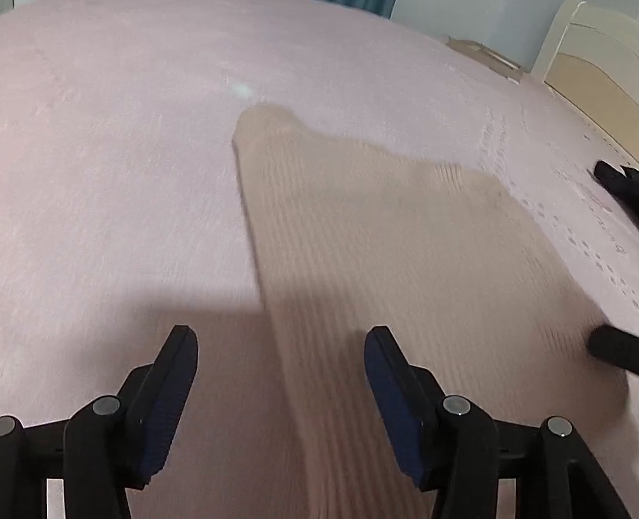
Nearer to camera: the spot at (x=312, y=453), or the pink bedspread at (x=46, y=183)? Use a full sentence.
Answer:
In this photo, of the spot at (x=312, y=453) and the pink bedspread at (x=46, y=183), the one closer to the camera is the spot at (x=312, y=453).
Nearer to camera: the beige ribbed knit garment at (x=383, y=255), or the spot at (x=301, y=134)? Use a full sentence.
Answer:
In this photo, of the beige ribbed knit garment at (x=383, y=255) and the spot at (x=301, y=134), the one closer to the camera is the beige ribbed knit garment at (x=383, y=255).
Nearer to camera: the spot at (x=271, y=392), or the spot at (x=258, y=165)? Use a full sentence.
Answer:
In this photo, of the spot at (x=271, y=392) and the spot at (x=258, y=165), the one closer to the camera is the spot at (x=271, y=392).
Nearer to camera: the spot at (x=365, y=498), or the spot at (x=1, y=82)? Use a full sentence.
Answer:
In this photo, of the spot at (x=365, y=498) and the spot at (x=1, y=82), the one closer to the camera is the spot at (x=365, y=498).
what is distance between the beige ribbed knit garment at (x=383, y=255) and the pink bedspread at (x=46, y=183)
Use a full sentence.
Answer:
The distance from the beige ribbed knit garment at (x=383, y=255) to the pink bedspread at (x=46, y=183) is 242 mm.
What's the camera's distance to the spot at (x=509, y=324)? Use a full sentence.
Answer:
The scene depth at the spot at (x=509, y=324) is 174 mm.
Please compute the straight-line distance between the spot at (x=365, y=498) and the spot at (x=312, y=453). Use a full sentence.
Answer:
The estimated distance from the spot at (x=312, y=453) to the spot at (x=365, y=498) is 26 mm.
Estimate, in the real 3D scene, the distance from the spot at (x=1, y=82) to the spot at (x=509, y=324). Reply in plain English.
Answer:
Straight-line distance, the spot at (x=1, y=82) to the spot at (x=509, y=324): 572 mm.
